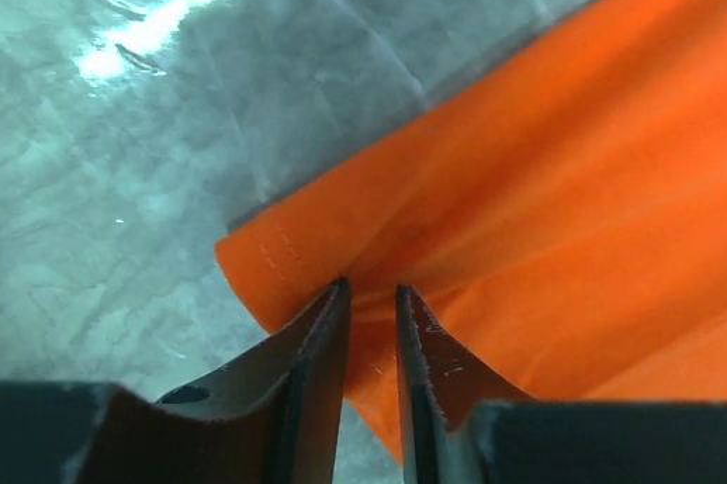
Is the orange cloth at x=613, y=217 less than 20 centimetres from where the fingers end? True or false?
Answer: True
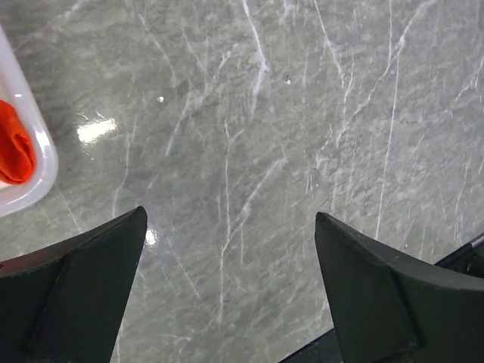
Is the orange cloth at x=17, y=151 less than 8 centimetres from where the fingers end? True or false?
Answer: False
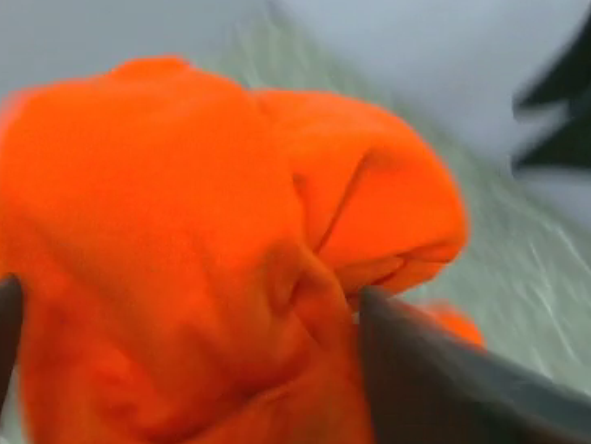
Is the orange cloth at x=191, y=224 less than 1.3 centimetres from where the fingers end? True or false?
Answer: False
